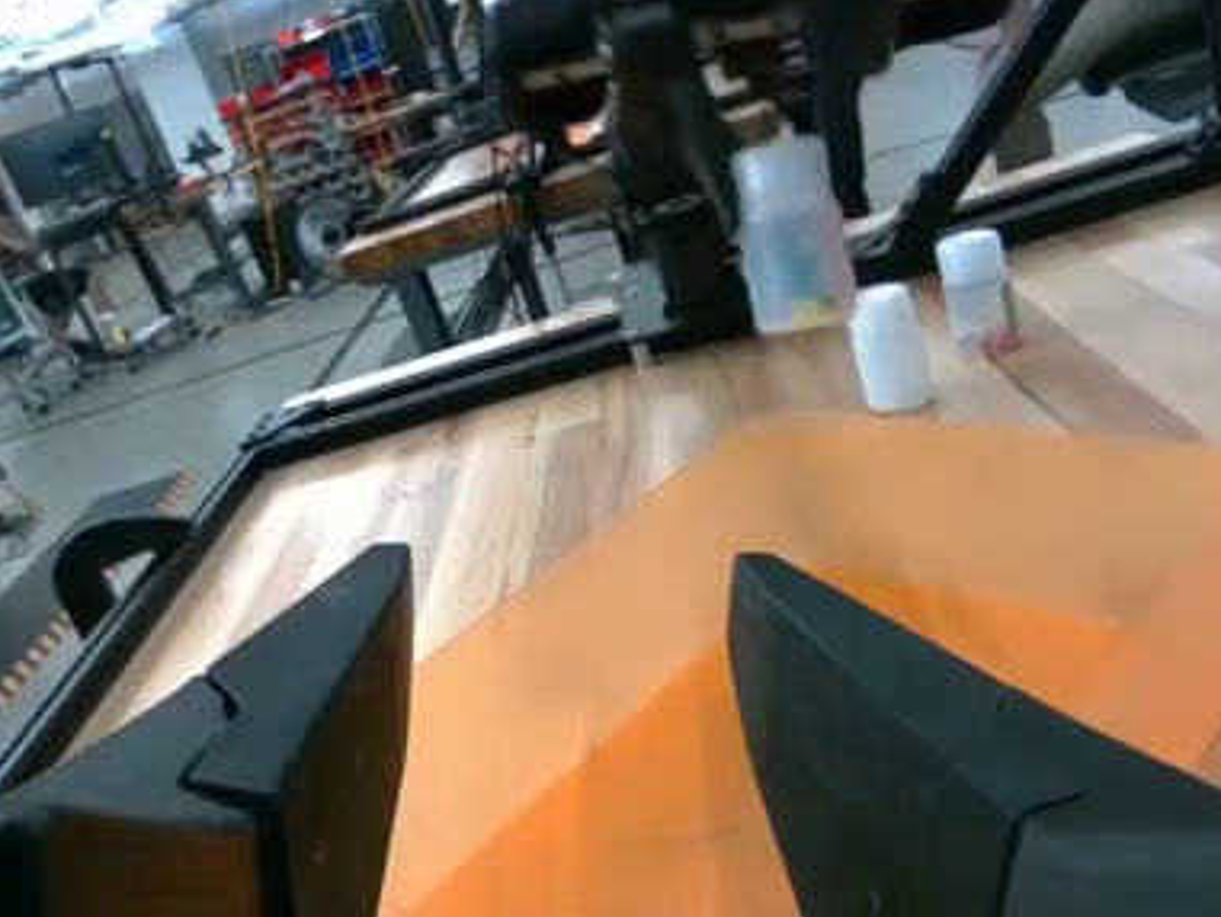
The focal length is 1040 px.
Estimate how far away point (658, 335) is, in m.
0.774
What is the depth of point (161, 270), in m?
5.341
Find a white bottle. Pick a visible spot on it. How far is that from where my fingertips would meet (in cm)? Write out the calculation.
Where the fingertips would meet: pixel (587, 607), depth ≈ 11.0 cm
White bottle: pixel (793, 229), depth ≈ 37.4 cm
Ahead = object depth - fingertip depth = 37.4 - 11.0 = 26.4 cm
Right of the fingertips ≈ 9.9 cm
Down from the fingertips ≈ -9.0 cm
Straight-line distance = sqrt(ahead^2 + right^2 + down^2) = sqrt(26.4^2 + 9.9^2 + (-9.0)^2) = 29.6 cm
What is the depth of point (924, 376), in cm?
56.6
